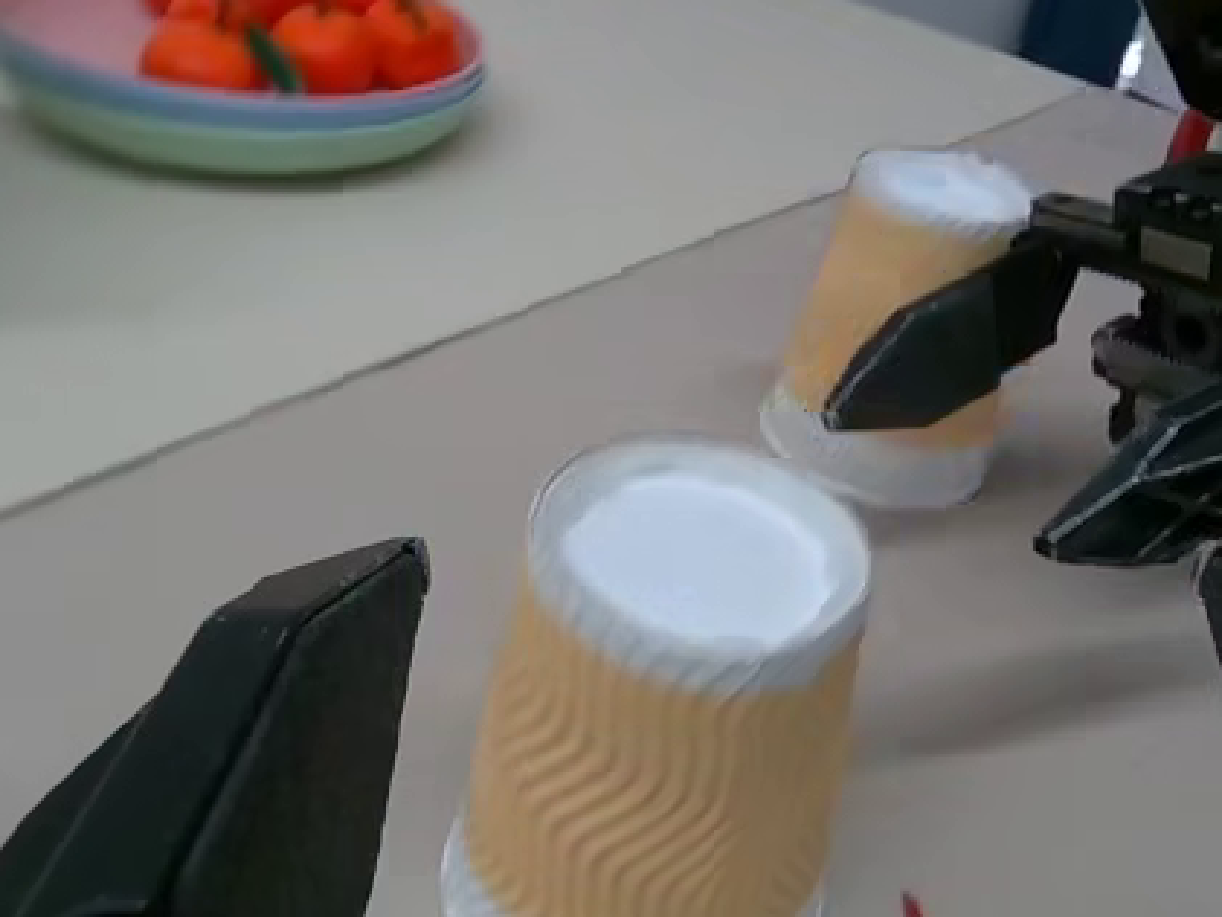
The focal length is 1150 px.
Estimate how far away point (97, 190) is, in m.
0.401
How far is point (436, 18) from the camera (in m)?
0.481
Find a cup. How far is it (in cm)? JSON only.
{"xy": [640, 840], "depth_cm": 16.7}
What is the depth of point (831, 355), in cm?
31.3
